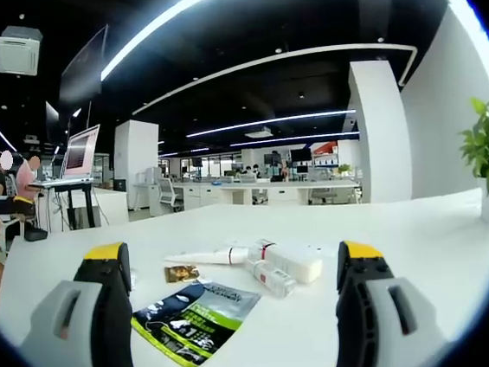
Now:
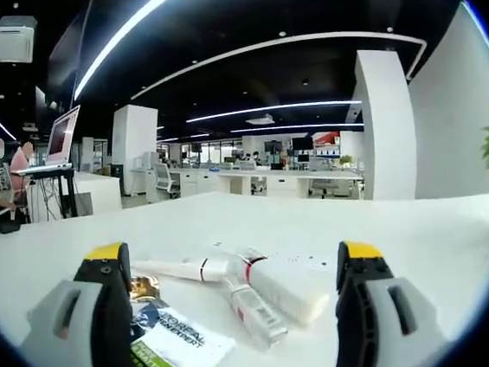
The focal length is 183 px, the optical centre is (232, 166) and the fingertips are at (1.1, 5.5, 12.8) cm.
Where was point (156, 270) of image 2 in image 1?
[191, 260]
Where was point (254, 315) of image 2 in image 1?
[273, 275]
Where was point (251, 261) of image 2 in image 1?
[265, 246]
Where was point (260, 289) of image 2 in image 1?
[272, 262]
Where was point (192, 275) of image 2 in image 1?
[222, 260]
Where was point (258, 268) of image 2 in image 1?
[270, 250]
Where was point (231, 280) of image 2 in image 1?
[252, 260]
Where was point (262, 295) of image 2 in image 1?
[275, 266]
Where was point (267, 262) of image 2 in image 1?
[276, 246]
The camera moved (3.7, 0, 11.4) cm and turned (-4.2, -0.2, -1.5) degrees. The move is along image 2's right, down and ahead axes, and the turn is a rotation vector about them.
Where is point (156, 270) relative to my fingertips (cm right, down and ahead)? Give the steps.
In image 1: (191, 260)
Lens distortion: too large to triangulate
Depth ≈ 25.0 cm
Right of the camera ≈ -12.8 cm
Down from the camera ≈ 17.4 cm
From the fingertips = (right, down, depth) − fingertips = (-12.8, 17.4, 25.0) − (1.1, 5.5, 12.8) = (-13.9, 11.9, 12.2) cm
Between the fingers? no
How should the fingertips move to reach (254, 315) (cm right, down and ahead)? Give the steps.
In image 1: (273, 275)
Lens distortion: too large to triangulate
Depth ≈ 14.1 cm
Right of the camera ≈ 2.2 cm
Down from the camera ≈ 15.4 cm
From the fingertips = (right, down, depth) − fingertips = (2.2, 15.4, 14.1) − (1.1, 5.5, 12.8) = (1.1, 9.9, 1.3) cm
Between the fingers? no
